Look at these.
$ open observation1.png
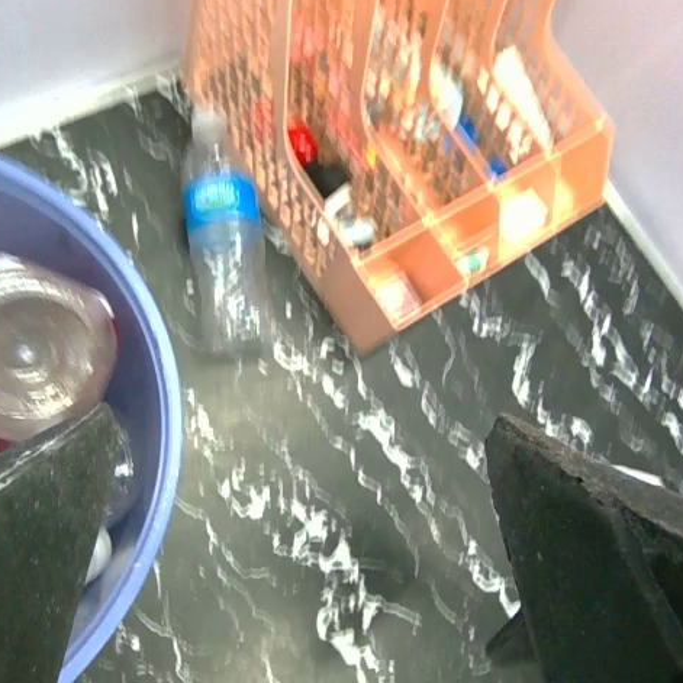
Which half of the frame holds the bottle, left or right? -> left
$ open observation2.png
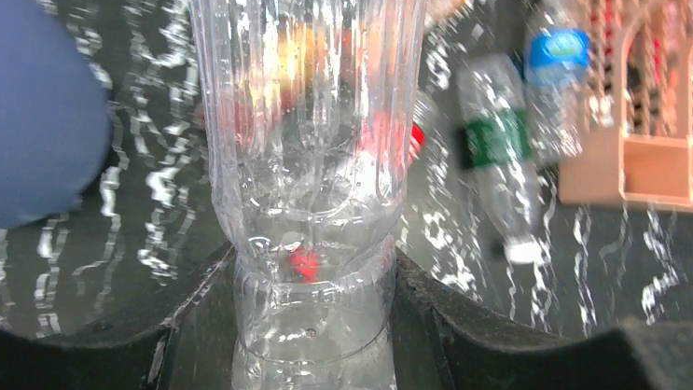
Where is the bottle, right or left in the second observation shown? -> right
